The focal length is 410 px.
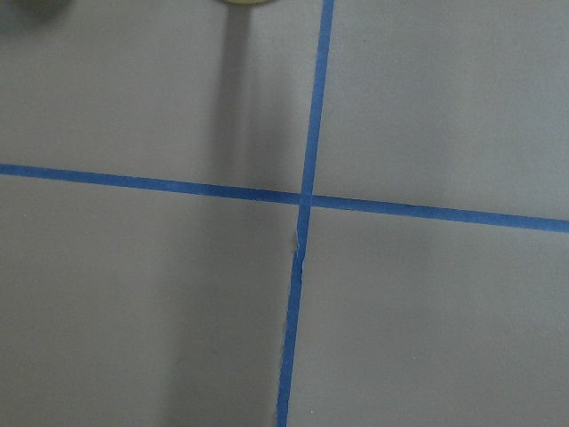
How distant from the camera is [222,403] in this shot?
34.6cm

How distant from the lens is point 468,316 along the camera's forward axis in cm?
33.9

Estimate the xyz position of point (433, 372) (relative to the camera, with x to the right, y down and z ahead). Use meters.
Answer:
(0.121, 0.131, 0.337)

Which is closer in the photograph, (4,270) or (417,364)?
(417,364)

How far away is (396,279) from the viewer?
1.134 feet

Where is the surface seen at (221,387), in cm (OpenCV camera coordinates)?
(-5.4, 14.8, 34.8)

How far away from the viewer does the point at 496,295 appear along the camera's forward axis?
13.33 inches

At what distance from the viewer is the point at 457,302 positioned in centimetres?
34.0

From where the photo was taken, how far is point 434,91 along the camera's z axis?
1.176 ft

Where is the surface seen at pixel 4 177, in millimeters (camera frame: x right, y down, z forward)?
(-262, -32, 381)

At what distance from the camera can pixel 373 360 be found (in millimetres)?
341

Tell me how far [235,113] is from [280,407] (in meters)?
0.257

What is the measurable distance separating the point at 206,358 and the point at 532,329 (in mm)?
271

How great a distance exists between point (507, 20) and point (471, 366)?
0.979ft

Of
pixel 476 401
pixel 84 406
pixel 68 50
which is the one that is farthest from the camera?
pixel 68 50

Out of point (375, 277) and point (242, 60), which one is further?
point (242, 60)

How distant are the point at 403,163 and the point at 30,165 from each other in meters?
0.339

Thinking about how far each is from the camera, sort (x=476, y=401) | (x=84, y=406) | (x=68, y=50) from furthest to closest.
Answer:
(x=68, y=50) > (x=84, y=406) > (x=476, y=401)

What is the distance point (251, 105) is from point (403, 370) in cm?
26.2

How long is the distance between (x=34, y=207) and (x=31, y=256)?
4.5 centimetres

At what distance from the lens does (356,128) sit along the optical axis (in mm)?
361

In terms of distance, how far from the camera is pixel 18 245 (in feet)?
1.225
